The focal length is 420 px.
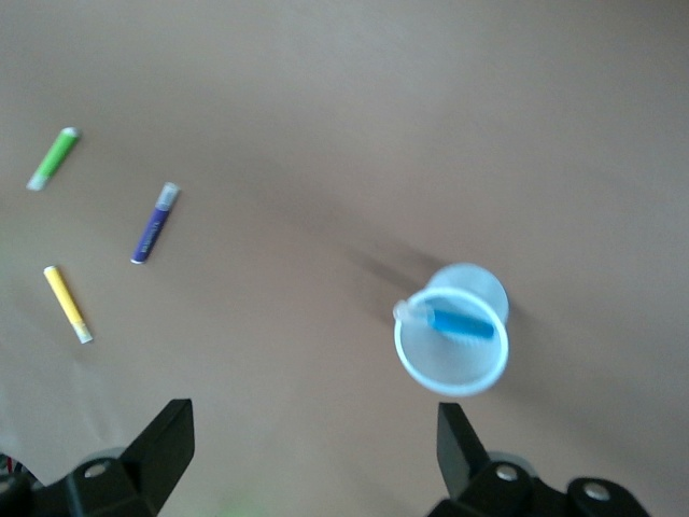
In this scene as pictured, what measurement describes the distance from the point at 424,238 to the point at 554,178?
0.421 ft

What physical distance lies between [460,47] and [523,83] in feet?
0.21

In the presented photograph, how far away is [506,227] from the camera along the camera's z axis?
1.268 feet

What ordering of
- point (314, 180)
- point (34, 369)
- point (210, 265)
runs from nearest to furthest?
point (314, 180) → point (210, 265) → point (34, 369)

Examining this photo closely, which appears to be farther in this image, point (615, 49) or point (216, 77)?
point (216, 77)

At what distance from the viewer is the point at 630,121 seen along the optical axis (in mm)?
332

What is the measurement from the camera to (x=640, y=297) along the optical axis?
0.36 meters

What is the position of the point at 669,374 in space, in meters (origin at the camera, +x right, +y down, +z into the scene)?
(0.281, 0.100, 0.360)

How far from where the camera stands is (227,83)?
46.7 centimetres

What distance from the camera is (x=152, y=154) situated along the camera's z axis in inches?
20.95

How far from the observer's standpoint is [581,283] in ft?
1.22

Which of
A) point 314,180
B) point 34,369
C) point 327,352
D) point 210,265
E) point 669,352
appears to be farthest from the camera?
point 34,369

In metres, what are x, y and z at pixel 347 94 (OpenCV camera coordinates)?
(0.000, -0.166, 0.417)

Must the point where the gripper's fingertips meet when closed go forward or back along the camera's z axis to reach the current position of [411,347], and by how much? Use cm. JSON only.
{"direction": "forward", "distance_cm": 20.3}

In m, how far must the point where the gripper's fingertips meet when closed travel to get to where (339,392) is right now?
0.35

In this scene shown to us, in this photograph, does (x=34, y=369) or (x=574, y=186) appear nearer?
(x=574, y=186)

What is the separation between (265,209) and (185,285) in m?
0.17

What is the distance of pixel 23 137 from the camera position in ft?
2.04

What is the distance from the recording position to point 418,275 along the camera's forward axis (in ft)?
1.41

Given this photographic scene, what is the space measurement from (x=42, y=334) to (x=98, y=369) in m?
0.14

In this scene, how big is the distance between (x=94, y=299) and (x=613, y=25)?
0.72 meters

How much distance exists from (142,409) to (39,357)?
0.25 meters

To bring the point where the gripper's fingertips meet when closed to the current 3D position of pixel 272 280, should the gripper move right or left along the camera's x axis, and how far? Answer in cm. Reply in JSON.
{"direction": "left", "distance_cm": 7.8}

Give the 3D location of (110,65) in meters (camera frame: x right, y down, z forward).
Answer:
(-0.303, -0.249, 0.528)

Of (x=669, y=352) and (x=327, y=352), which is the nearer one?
(x=669, y=352)

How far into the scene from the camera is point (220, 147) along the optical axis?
489 mm

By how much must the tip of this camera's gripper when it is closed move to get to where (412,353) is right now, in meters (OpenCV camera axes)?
(0.068, 0.022, 0.200)
